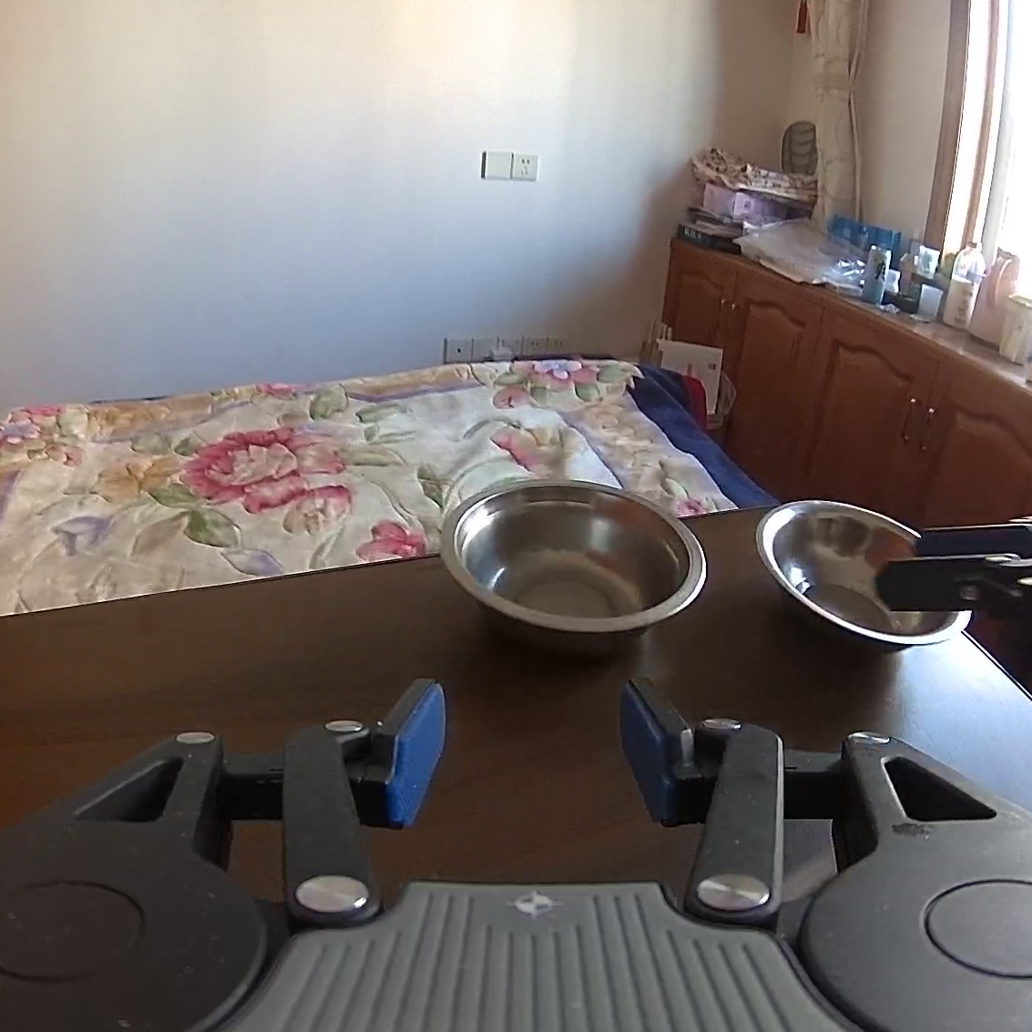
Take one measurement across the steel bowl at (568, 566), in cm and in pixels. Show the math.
Actual size ≈ 12.7 cm
Edges: (442, 555), (704, 579)
Apparent size = √((704 − 442)² + (579 − 555)²) = 263 px
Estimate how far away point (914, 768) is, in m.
0.083
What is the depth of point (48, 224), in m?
1.421
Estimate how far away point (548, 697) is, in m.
0.308
